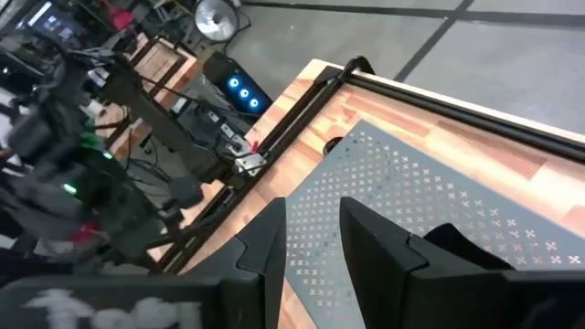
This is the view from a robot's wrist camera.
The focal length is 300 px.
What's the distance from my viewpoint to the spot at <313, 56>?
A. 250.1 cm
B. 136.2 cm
A.
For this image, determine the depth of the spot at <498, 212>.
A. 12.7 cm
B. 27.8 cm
B.
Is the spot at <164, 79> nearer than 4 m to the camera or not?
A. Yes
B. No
A.
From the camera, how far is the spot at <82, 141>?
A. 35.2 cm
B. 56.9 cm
A.
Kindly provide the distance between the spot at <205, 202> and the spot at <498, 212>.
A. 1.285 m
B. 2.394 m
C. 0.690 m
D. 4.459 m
C.
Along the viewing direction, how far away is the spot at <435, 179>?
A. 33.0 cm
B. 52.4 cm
A.
